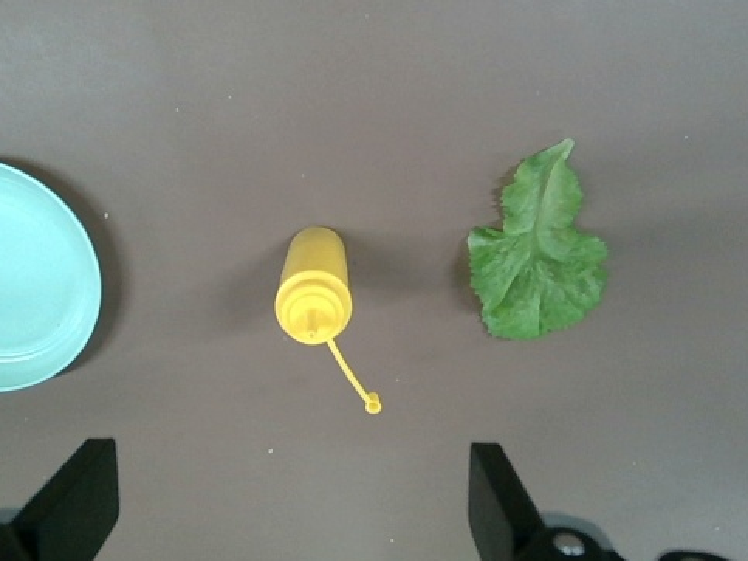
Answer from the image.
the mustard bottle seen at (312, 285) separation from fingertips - 0.197 meters
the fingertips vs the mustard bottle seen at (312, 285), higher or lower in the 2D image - lower
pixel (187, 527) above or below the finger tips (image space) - below
